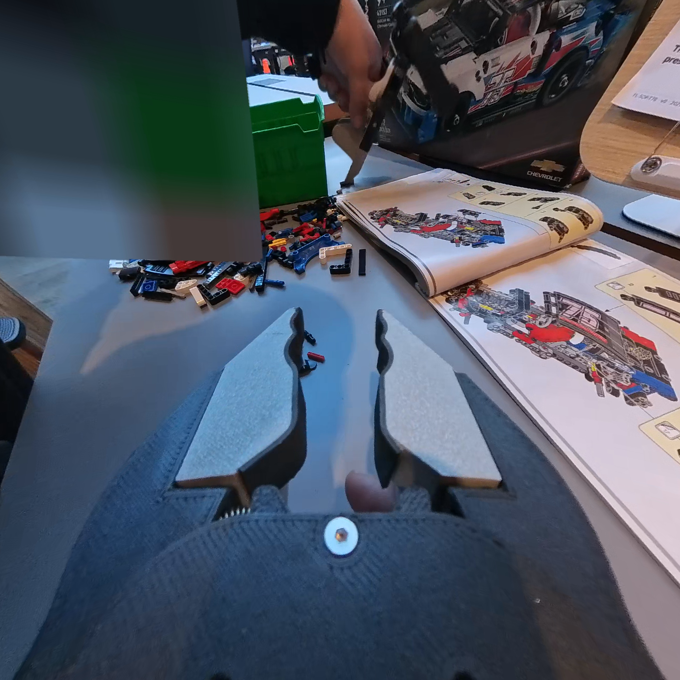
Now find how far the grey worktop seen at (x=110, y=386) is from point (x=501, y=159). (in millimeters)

565 millimeters.

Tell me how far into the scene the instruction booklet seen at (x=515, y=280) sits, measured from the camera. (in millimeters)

269 millimeters.

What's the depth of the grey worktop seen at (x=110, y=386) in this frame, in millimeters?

252 millimeters.

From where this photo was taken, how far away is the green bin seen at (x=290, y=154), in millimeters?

399 millimeters.

